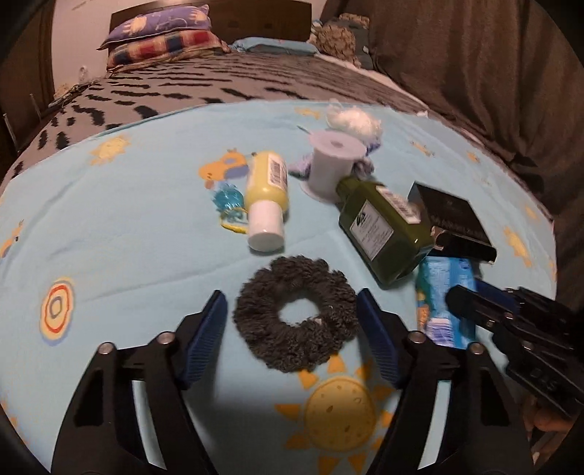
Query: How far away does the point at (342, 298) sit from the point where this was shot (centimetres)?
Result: 11.4 cm.
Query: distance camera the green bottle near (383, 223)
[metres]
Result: Estimated at 0.126 m.
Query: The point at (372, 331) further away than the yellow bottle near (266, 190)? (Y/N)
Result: N.
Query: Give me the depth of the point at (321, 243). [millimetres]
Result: Roughly 151 mm.
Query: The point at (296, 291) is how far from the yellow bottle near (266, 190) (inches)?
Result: Straight line: 2.6 in.
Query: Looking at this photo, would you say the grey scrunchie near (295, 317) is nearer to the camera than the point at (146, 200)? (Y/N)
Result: Y.
